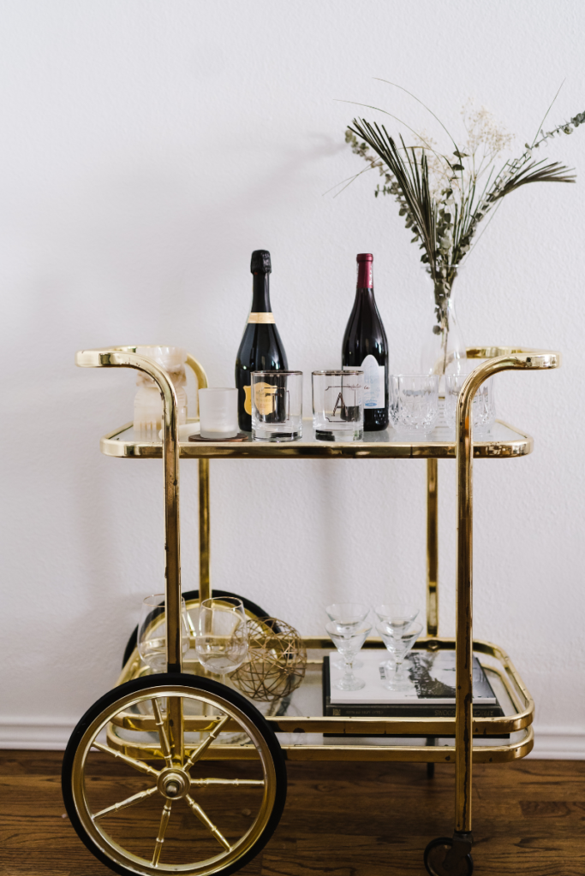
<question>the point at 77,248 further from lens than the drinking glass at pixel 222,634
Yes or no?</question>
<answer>yes</answer>
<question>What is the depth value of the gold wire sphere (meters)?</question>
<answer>1.72</answer>
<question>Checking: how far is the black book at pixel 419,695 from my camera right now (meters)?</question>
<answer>1.61</answer>
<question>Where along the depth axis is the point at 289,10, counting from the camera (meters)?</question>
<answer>1.82</answer>
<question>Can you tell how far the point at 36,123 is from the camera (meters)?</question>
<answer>1.88</answer>
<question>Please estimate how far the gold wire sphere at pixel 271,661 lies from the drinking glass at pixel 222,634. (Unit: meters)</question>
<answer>0.13</answer>
